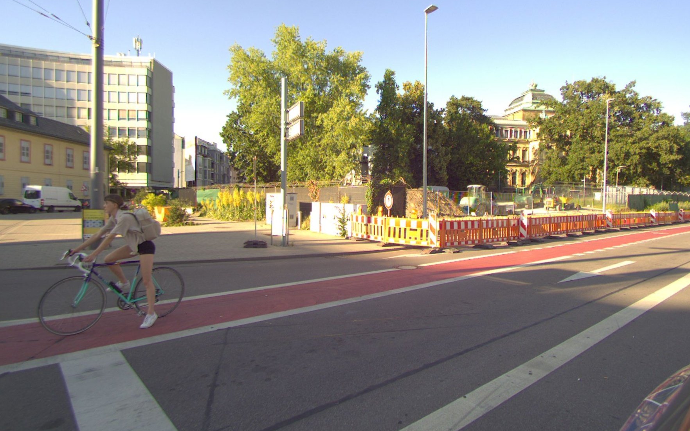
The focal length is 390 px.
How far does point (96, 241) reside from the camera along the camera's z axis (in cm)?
486

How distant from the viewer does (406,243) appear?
14414mm

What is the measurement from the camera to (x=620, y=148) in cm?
6112

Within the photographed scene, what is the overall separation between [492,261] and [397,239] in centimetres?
431

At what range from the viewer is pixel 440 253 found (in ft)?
40.6

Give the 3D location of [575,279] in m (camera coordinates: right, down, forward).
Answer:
(4.60, 1.24, 7.79)

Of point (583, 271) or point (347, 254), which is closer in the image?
point (583, 271)

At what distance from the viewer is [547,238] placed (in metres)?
17.8

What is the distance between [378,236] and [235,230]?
24.2ft

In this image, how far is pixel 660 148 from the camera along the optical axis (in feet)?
204

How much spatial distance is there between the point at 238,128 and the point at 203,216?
80.1 ft

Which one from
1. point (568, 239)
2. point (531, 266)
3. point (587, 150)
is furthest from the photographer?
point (587, 150)

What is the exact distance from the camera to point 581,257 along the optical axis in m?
11.3

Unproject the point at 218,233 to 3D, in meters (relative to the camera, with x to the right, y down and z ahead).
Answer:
(-5.46, 0.75, 16.87)

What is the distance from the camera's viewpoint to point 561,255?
11.7 meters

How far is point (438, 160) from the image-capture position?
176 ft

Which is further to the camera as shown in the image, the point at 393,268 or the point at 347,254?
the point at 347,254

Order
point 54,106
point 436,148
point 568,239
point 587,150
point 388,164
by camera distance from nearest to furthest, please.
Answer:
point 568,239 < point 388,164 < point 436,148 < point 587,150 < point 54,106

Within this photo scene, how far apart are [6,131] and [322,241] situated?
47014mm

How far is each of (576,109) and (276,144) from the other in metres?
55.2

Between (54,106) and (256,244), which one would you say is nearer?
(256,244)

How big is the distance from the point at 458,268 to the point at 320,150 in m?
36.7

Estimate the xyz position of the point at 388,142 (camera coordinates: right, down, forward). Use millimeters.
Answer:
(5793, -9441, 52350)
